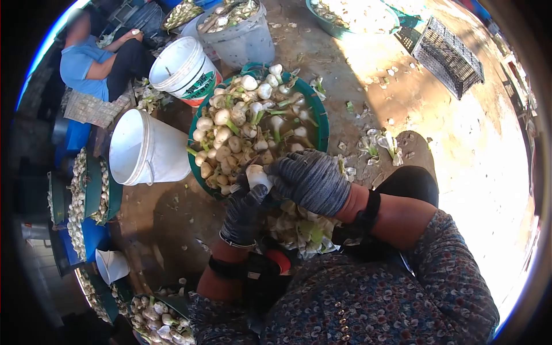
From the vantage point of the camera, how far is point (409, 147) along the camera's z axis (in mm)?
626

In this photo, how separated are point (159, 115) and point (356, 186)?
1.161m

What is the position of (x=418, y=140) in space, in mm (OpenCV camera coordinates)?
(663, -168, 621)

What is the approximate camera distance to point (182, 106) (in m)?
0.863

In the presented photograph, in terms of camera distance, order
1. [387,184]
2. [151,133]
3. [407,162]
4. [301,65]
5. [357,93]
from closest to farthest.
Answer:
1. [387,184]
2. [151,133]
3. [407,162]
4. [357,93]
5. [301,65]

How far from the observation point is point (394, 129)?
25.55 inches

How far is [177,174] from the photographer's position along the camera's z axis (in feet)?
2.395

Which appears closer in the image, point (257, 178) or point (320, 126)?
point (257, 178)

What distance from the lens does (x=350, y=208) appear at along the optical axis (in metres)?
0.245

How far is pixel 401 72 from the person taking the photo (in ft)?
2.126

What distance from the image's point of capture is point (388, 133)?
0.645m

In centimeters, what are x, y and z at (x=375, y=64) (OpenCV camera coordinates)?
(51.2, -58.2, 68.3)

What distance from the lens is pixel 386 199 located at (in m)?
0.241

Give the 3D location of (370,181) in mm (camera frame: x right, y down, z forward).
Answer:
(389, 25, 670)

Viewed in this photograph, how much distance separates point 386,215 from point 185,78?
32.05 inches

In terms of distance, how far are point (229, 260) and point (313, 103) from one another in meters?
0.550

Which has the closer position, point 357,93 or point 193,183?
point 357,93

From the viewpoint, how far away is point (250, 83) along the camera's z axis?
0.576 m

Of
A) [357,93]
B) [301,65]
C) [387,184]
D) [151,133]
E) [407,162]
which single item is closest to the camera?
[387,184]

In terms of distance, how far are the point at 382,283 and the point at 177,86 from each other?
0.905 m

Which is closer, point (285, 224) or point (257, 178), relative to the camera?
point (257, 178)

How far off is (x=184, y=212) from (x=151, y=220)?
0.320m

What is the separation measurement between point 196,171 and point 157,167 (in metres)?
0.171
